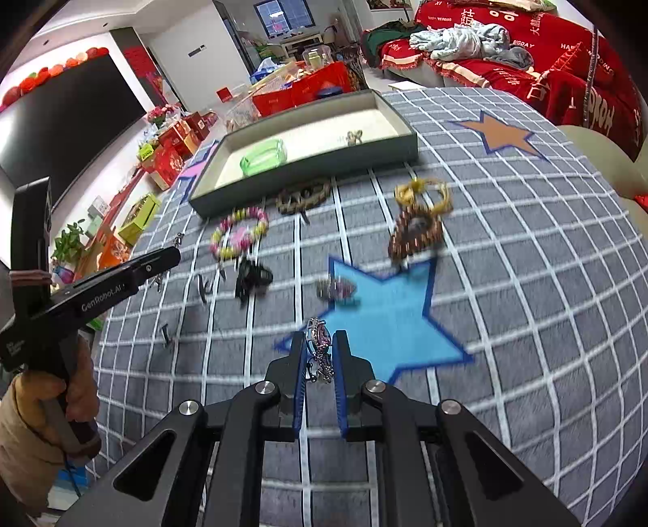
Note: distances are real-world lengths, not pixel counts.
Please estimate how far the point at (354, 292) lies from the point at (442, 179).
6.3 in
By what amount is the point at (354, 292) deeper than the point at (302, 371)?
3.5 in
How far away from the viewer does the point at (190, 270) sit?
10.2 in
